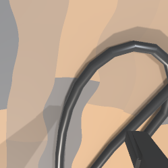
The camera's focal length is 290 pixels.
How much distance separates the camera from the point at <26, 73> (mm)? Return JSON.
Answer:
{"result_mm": 188}
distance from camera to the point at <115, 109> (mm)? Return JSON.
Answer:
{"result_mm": 216}
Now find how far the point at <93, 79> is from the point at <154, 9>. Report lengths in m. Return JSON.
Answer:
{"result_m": 0.058}
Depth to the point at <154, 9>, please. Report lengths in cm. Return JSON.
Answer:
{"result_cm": 17.6}
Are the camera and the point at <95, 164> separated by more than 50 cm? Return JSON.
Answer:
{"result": false}
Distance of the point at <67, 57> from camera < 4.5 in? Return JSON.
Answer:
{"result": false}
